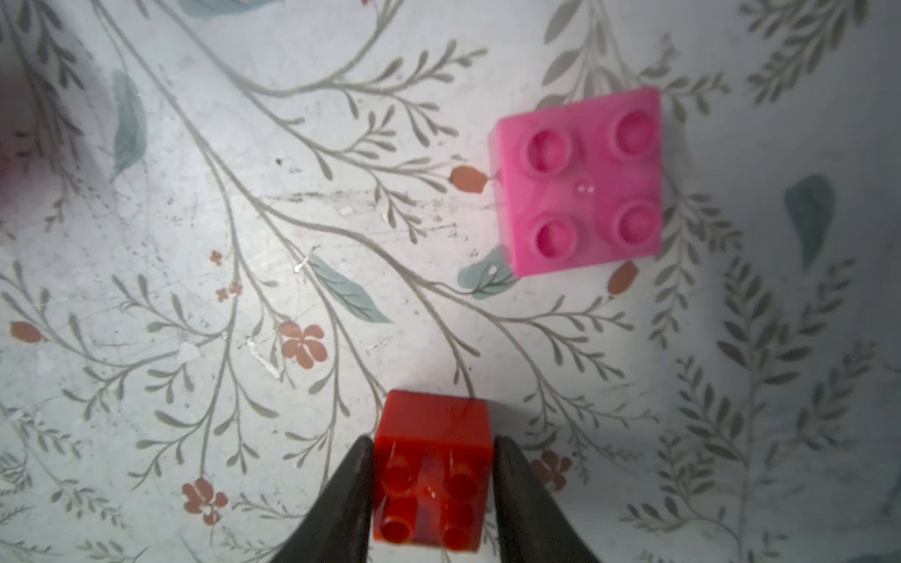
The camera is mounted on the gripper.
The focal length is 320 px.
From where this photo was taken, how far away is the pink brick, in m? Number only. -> 0.065
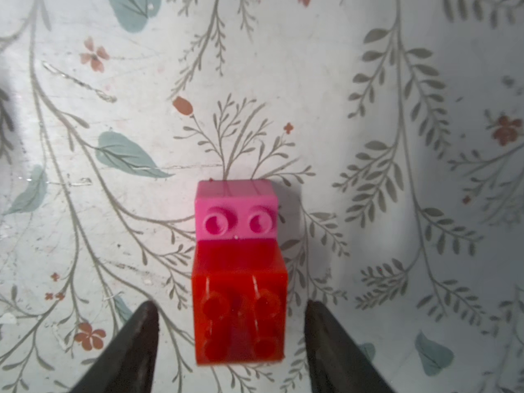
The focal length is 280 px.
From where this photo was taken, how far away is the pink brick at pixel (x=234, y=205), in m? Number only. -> 0.103
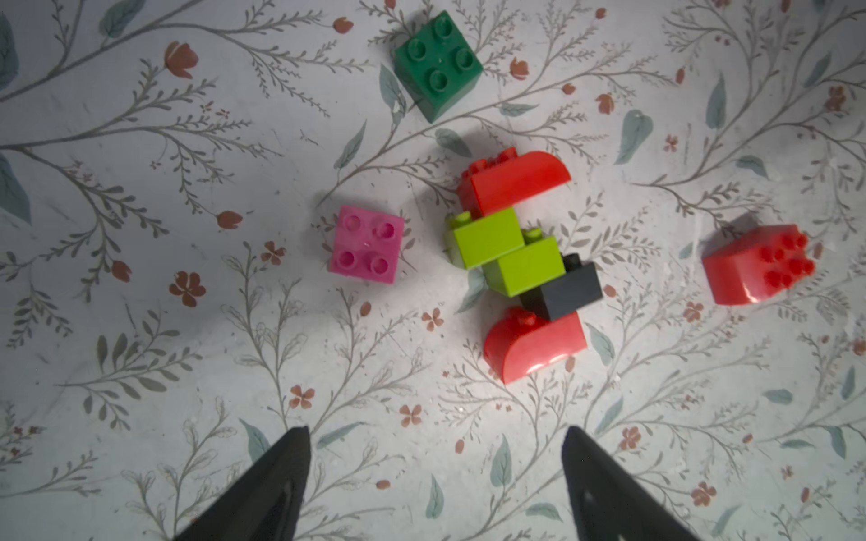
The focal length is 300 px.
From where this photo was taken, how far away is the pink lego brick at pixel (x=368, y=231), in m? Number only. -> 0.147
